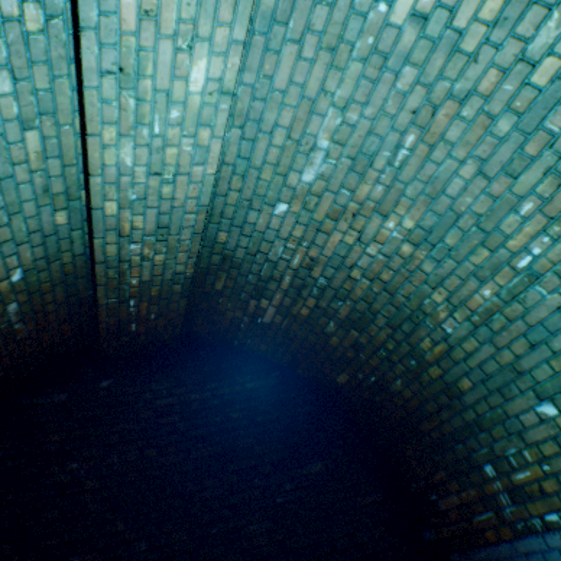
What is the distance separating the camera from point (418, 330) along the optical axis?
3.70 meters

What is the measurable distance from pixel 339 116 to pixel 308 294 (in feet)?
5.83

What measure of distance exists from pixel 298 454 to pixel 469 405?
1836 mm

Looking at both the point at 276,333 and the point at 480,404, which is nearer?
the point at 480,404

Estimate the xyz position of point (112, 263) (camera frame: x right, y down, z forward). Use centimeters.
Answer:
(-132, -14, 352)

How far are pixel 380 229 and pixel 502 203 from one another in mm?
808

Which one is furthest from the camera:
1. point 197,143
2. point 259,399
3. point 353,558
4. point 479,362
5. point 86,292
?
point 259,399

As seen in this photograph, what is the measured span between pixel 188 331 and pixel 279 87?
10.2ft

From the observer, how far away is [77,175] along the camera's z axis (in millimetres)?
2818

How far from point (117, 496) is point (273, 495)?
1424 millimetres

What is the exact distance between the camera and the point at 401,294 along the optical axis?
3605 millimetres

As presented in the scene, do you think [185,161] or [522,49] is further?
[185,161]

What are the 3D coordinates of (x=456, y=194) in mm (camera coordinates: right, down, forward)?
(1050, -532, 2855)

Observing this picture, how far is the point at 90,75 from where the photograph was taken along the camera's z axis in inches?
86.1

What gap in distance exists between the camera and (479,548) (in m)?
3.83

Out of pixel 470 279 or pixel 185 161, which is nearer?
pixel 185 161

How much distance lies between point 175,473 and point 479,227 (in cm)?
343

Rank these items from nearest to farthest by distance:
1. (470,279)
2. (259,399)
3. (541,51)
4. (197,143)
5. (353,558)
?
(541,51), (197,143), (470,279), (353,558), (259,399)

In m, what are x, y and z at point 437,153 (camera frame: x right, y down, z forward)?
(0.91, -0.75, 2.74)

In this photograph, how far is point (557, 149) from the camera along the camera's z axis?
240 cm

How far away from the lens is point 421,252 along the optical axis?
326 centimetres

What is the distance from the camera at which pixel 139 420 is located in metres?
4.61

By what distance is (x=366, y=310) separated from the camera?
3935 millimetres
